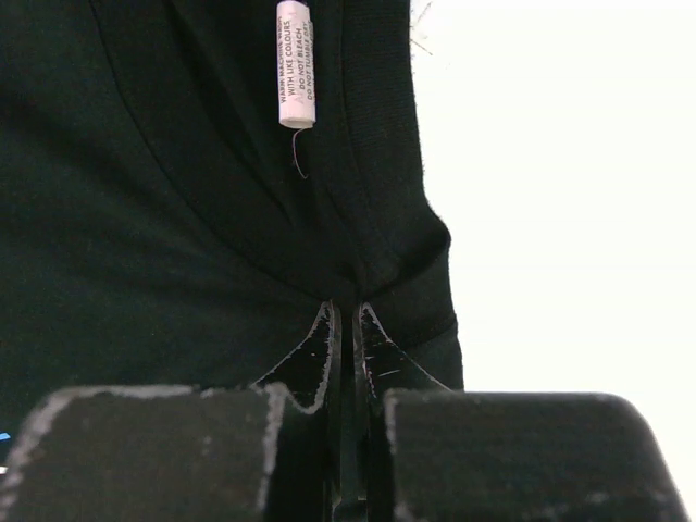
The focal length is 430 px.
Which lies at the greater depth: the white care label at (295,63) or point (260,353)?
point (260,353)
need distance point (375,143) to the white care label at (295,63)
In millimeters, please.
32
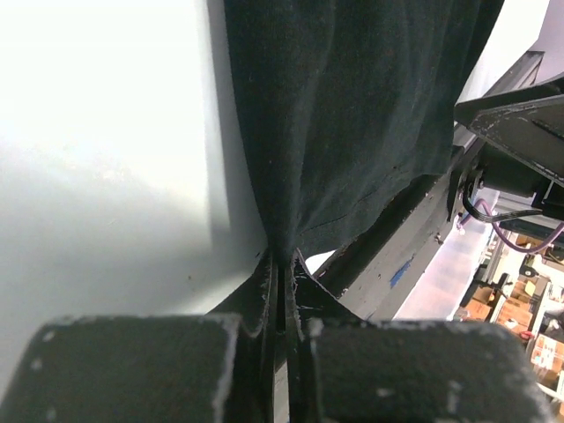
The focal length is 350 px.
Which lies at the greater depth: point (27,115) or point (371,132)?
point (371,132)
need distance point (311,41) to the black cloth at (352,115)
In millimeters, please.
44
